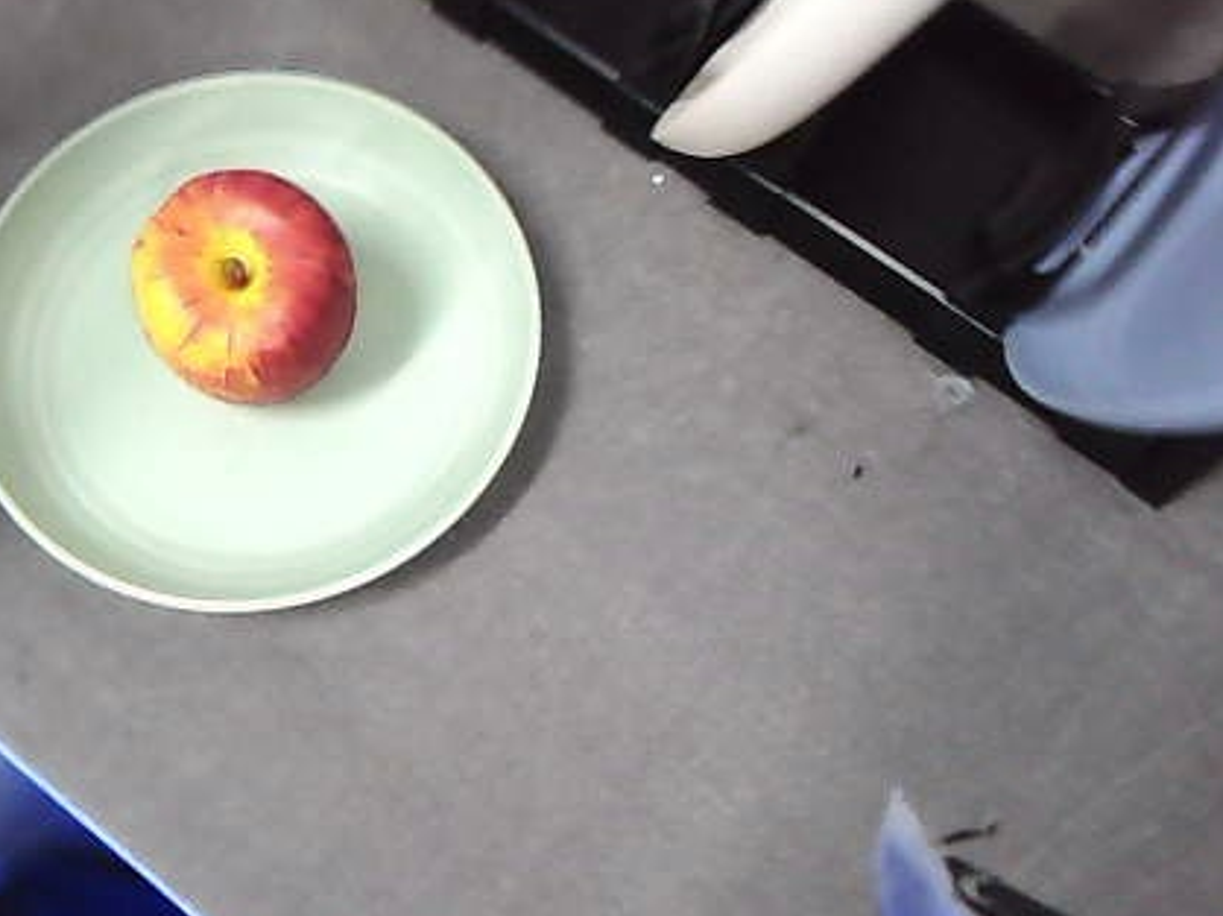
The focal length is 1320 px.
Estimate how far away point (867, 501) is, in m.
0.450
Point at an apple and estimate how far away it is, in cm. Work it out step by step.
Position in the image: (241, 261)
Endpoints: (244, 171), (244, 402)
Apparent size = 402 - 171 = 231 px
True size ≈ 7.1 cm
Distance from the camera = focal length · true size / apparent size = 1320 · 7.1 / 231 = 40.6 cm
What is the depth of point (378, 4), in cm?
51.2
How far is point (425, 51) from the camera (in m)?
0.506
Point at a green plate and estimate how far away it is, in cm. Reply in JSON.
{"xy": [188, 498], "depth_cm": 45.5}
